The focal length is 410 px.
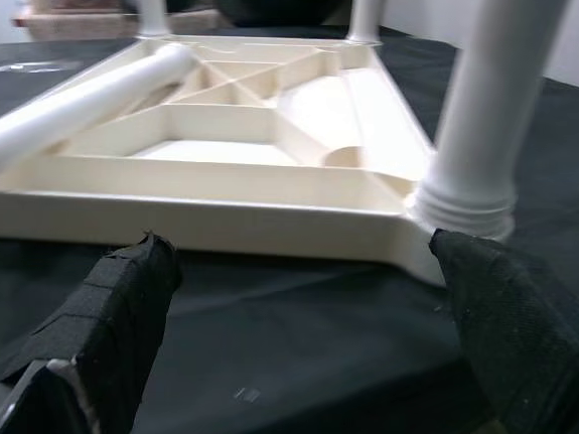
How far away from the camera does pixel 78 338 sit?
6.0cm

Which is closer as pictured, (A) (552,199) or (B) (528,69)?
(B) (528,69)

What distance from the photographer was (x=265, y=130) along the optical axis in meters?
0.343

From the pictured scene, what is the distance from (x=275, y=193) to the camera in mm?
242

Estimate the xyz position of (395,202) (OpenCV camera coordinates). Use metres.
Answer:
(0.056, -0.007, 0.221)

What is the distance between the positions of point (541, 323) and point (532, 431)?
1.7 cm

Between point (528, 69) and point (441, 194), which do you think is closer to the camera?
point (528, 69)

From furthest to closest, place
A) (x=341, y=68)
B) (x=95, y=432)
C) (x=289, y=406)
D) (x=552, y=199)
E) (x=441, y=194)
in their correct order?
1. (x=341, y=68)
2. (x=552, y=199)
3. (x=441, y=194)
4. (x=289, y=406)
5. (x=95, y=432)

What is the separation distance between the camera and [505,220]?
207 mm

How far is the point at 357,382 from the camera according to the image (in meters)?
0.169

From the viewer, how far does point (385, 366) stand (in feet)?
0.577

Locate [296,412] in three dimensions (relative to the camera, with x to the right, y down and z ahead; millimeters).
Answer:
(3, 75, 158)

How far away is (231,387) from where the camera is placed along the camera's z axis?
0.543 feet

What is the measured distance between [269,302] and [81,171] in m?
0.139

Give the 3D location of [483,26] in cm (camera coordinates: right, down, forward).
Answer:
(7.6, -7.4, 16.0)

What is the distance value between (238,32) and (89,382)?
84.3 centimetres

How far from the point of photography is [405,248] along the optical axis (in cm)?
21.6

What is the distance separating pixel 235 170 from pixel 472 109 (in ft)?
0.413

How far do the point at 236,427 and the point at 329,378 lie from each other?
0.042 m

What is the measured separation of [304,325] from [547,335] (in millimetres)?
134

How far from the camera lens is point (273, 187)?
240 mm

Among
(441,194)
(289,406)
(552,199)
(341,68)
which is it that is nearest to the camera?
(289,406)

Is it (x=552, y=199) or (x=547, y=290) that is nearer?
(x=547, y=290)
